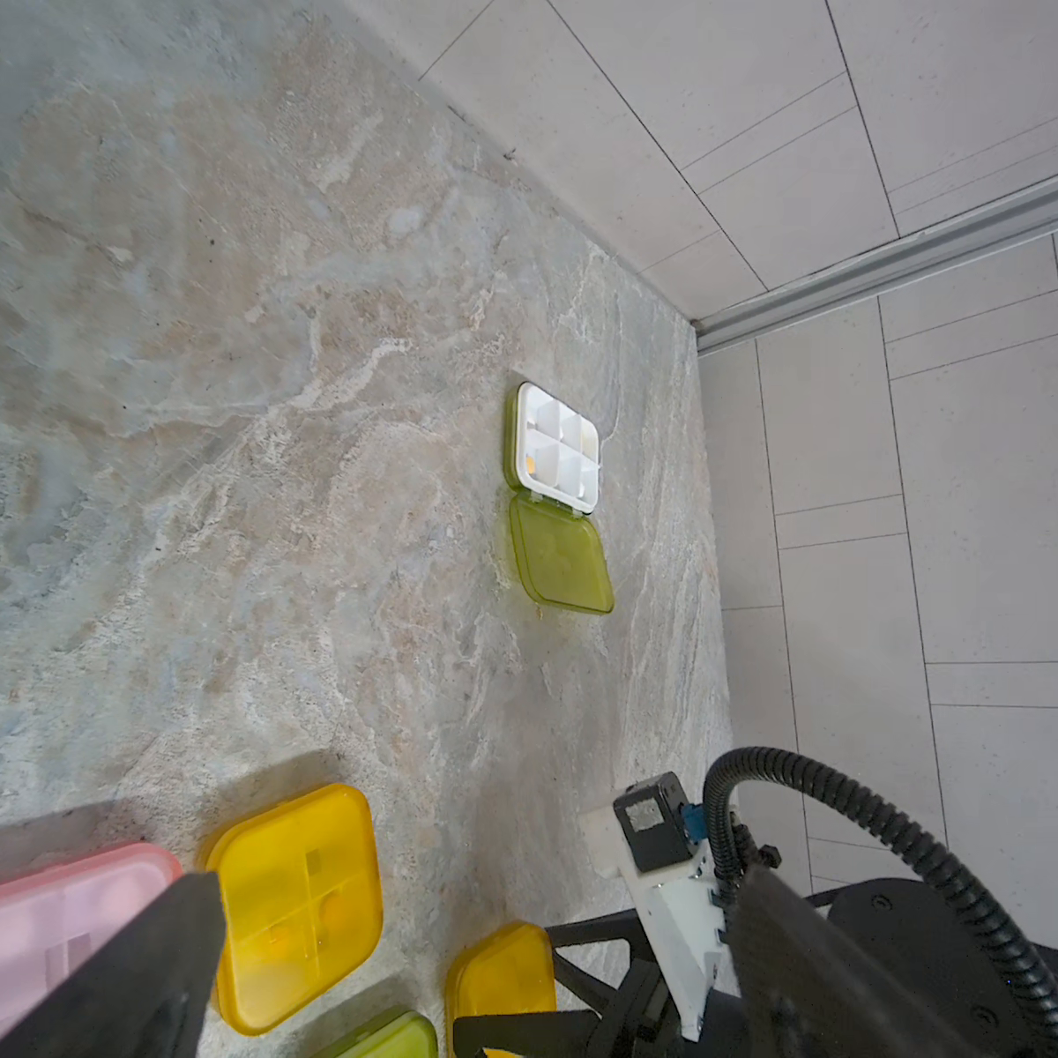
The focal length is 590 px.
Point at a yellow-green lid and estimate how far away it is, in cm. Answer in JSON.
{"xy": [556, 548], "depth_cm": 39.0}
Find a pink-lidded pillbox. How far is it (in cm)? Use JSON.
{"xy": [3, 942], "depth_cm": 16.8}
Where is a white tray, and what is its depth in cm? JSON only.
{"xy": [556, 438], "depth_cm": 40.2}
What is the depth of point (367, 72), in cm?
32.8
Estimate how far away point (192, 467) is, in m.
0.232
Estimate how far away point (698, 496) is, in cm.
61.9
